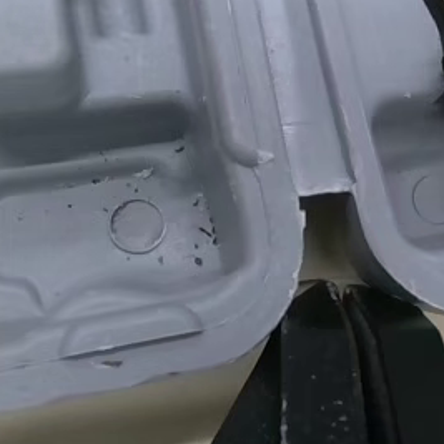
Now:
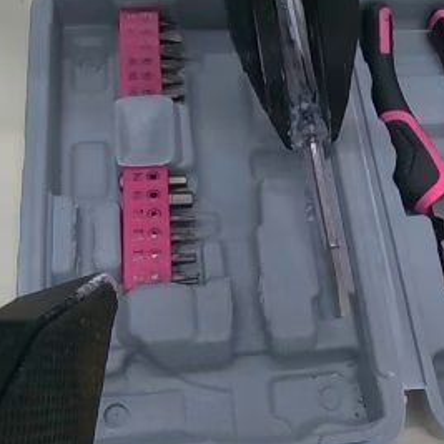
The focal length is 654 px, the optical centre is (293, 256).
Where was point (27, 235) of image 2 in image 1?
out of view
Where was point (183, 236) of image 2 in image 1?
out of view
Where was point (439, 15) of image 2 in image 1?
out of view
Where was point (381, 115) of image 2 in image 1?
out of view
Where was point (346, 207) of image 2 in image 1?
out of view
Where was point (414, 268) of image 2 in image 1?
out of view
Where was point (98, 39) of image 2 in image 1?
out of view
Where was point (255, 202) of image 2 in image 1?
out of view
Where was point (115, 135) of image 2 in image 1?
out of view
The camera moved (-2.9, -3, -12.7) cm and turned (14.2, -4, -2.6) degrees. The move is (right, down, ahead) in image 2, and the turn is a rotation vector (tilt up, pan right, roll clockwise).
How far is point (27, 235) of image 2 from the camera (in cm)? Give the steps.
Same point in image 1: out of view, so can't triangulate
Depth by eye ≈ 22.1 cm
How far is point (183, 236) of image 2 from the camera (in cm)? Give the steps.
Same point in image 1: out of view, so can't triangulate
Depth by eye ≈ 23.1 cm
